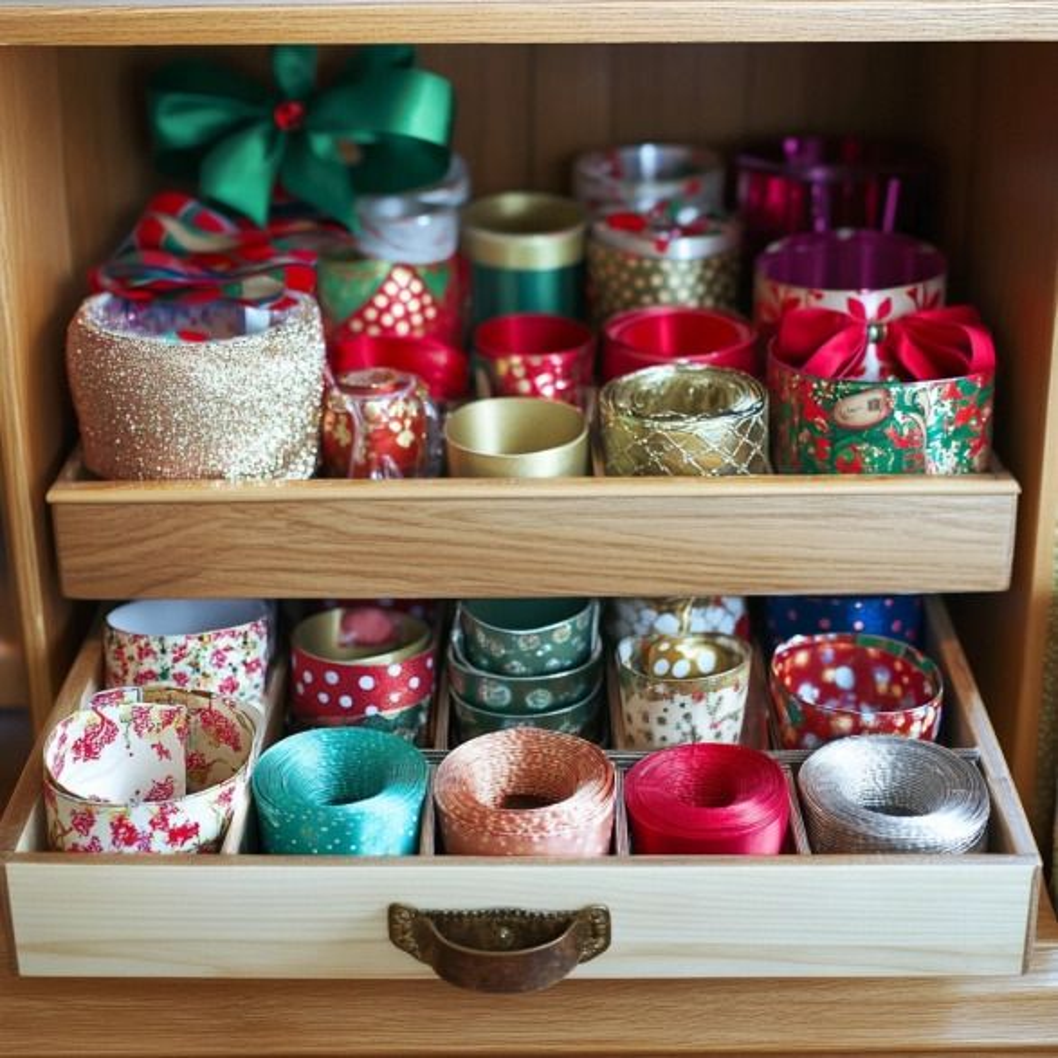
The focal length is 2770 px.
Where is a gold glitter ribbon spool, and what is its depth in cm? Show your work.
Pixel: (197, 390)
Edge pixels: (71, 383), (318, 399)
Apparent span = √((318 − 71)² + (399 − 383)²) = 248 px
Real span ≈ 10.0 cm
Depth = focal length × real span ÷ apparent span = 2770 × 10.0 ÷ 248 = 111.7 cm
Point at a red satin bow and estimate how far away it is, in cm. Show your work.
Pixel: (893, 339)
Edge pixels: (775, 341), (994, 346)
Apparent span = √((994 − 775)² + (346 − 341)²) = 219 px
Real span ≈ 9.1 cm
Depth = focal length × real span ÷ apparent span = 2770 × 9.1 ÷ 219 = 115.1 cm
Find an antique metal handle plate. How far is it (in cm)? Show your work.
Pixel: (500, 943)
Edge pixels: (390, 938), (608, 947)
Apparent span = √((608 − 390)² + (947 − 938)²) = 218 px
Real span ≈ 8.1 cm
Depth = focal length × real span ÷ apparent span = 2770 × 8.1 ÷ 218 = 102.9 cm
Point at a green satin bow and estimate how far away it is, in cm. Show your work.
Pixel: (305, 128)
Edge pixels: (154, 132), (449, 128)
Apparent span = √((449 − 154)² + (132 − 128)²) = 295 px
Real span ≈ 13.4 cm
Depth = focal length × real span ÷ apparent span = 2770 × 13.4 ÷ 295 = 125.8 cm
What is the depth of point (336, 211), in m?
1.244
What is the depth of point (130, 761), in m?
1.110
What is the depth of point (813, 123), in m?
1.336
